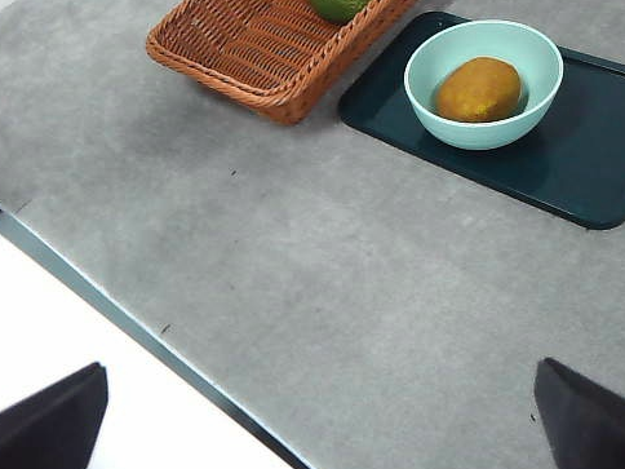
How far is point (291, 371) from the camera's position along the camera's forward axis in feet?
1.359

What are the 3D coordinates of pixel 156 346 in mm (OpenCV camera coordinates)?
(-121, 87, 455)

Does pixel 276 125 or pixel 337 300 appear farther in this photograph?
pixel 276 125

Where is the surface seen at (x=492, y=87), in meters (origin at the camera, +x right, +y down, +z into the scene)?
(0.141, -0.115, 0.455)

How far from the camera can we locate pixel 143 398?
428 mm

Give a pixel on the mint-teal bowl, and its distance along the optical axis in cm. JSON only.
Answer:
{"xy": [429, 54], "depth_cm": 49.1}

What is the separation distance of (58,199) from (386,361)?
1.163ft

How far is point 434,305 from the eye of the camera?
418 millimetres

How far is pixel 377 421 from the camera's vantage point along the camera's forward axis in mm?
382

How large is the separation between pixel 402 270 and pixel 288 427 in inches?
5.54

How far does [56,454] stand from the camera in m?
0.103

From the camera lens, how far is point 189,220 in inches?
20.21

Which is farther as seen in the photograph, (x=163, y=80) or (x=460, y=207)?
(x=163, y=80)

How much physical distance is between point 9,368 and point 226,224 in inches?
8.05

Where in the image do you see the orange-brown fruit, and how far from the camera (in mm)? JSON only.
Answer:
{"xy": [479, 89], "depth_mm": 456}

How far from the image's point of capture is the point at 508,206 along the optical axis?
45.2 centimetres

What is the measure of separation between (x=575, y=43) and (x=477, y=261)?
24.7cm

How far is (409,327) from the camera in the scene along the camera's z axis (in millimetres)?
413

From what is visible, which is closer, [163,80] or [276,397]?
[276,397]
